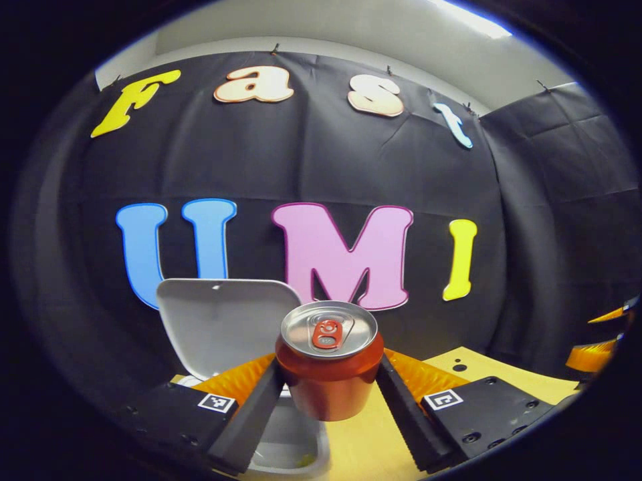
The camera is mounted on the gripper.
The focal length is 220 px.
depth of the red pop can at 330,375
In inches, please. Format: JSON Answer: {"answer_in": 3.5}
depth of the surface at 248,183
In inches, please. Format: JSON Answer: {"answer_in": 18.1}
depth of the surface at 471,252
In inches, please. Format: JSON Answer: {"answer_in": 23.7}
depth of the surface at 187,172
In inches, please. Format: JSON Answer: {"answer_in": 16.6}
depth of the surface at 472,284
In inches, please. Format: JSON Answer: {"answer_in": 24.1}
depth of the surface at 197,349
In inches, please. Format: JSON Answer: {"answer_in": 8.4}
